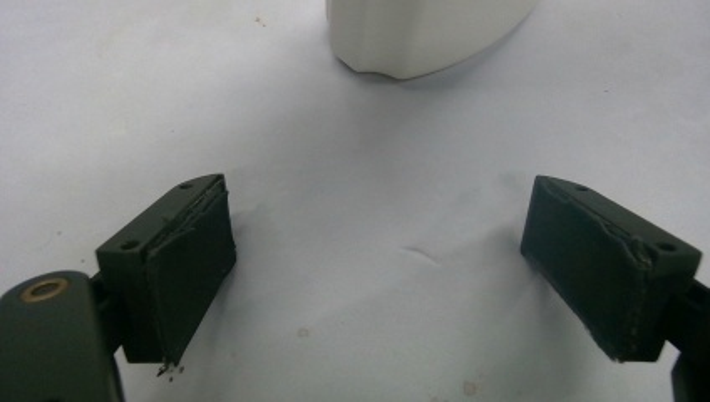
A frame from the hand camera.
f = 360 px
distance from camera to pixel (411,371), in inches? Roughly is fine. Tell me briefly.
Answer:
Pixel (411,371) appears at a camera distance of 4 inches.
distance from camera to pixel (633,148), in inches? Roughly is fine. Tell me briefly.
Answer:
Pixel (633,148) appears at a camera distance of 5 inches.
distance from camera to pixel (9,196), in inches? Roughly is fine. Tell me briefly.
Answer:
Pixel (9,196) appears at a camera distance of 4 inches.
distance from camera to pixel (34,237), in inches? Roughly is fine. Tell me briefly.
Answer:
Pixel (34,237) appears at a camera distance of 4 inches.
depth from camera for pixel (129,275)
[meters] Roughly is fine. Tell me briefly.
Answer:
The camera is separated from pixel (129,275) by 0.06 meters.
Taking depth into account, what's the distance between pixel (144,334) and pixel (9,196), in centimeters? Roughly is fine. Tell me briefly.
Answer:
Pixel (144,334) and pixel (9,196) sit about 8 centimeters from each other.
